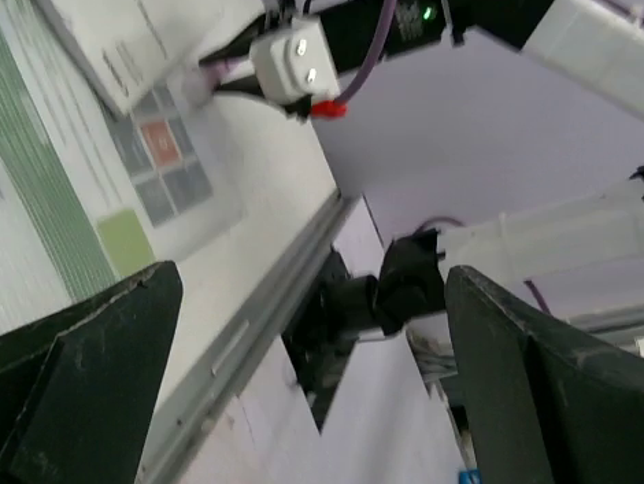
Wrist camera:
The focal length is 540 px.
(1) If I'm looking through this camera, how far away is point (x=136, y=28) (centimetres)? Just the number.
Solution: 38.5
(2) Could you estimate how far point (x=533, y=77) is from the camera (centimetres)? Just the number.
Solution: 71.0
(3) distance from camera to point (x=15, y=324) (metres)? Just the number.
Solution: 0.260
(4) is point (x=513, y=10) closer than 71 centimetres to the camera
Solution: Yep
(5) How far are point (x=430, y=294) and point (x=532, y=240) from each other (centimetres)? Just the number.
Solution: 10.6
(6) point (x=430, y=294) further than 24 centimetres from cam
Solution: Yep
